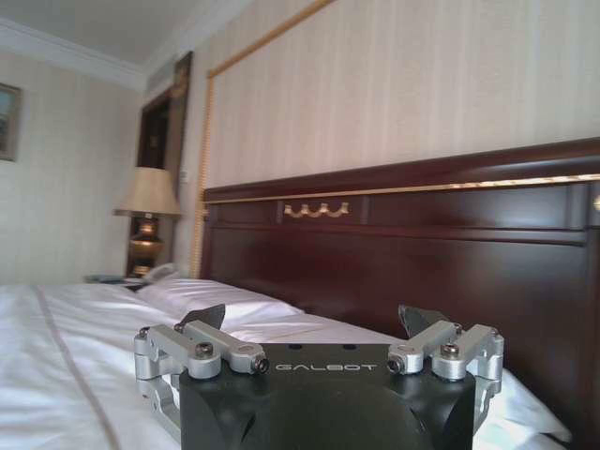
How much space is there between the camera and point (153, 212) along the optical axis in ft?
7.60

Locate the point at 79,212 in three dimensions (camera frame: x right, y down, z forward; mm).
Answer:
(-1945, -143, 3284)

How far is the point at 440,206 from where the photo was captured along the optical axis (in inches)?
41.05

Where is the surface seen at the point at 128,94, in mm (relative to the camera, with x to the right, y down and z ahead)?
(-1608, -1295, 3525)

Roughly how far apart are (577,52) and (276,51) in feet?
4.37

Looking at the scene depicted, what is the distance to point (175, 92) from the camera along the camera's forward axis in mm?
2811

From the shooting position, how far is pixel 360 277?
1250 mm

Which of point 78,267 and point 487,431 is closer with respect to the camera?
point 487,431

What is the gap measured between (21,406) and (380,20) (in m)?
1.48

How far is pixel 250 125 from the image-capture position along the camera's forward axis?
195.8 centimetres

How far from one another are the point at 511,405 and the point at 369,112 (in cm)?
99.5

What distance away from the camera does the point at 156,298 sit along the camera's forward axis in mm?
1595

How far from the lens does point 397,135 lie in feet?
4.03

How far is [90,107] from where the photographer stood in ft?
10.88

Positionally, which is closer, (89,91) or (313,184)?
(313,184)

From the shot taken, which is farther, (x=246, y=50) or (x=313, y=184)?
(x=246, y=50)

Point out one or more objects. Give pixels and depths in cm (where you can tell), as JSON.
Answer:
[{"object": "pillow", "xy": [220, 298]}, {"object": "bedside lamp", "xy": [148, 211], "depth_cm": 230.3}, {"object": "headboard", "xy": [422, 253], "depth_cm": 107.8}]

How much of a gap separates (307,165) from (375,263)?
566 mm
